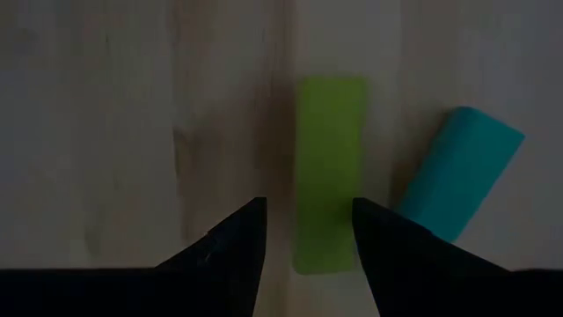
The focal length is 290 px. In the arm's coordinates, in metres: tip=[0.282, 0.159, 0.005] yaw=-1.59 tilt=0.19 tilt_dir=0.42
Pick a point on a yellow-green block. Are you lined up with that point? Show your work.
Yellow-green block: pixel (330, 172)
Where the gripper would land: (310, 209)
Gap right in the picture ≈ 0.007 m
Gap up in the picture ≈ 0.016 m
Picture right, in the arm's axes = (cos(yaw), sin(yaw)) = (cos(-1.59), sin(-1.59)) = (-0.019, -1.000)
Picture up, in the arm's axes = (-sin(yaw), cos(yaw)) = (1.000, -0.019)
Move = gap right × picture right + gap up × picture up = 0.007 × (-0.019, -1.000) + 0.016 × (1.000, -0.019) = (0.016, -0.007) m
Goal = tip + move = (0.282, 0.159) + (0.016, -0.007) = (0.298, 0.152) m
Length of the move = √(0.016² + (-0.007)²) = 0.017 m
Lined up (within 0.02 m)? 0.017 < 0.02, so yes
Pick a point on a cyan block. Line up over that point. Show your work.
Cyan block: pixel (457, 184)
Where the gripper would land: (310, 209)
Gap right in the picture ≈ 0.053 m
Gap up in the picture ≈ 0.011 m
Picture right, in the arm's axes = (cos(yaw), sin(yaw)) = (cos(-1.59), sin(-1.59)) = (-0.019, -1.000)
Picture up, in the arm's axes = (-sin(yaw), cos(yaw)) = (1.000, -0.019)
Move = gap right × picture right + gap up × picture up = 0.053 × (-0.019, -1.000) + 0.011 × (1.000, -0.019) = (0.010, -0.053) m
Goal = tip + move = (0.282, 0.159) + (0.010, -0.053) = (0.292, 0.106) m
Length of the move = √(0.010² + (-0.053)²) = 0.054 m
Lined up before the move (within 0.02 m)? 0.054 ≥ 0.02, so no
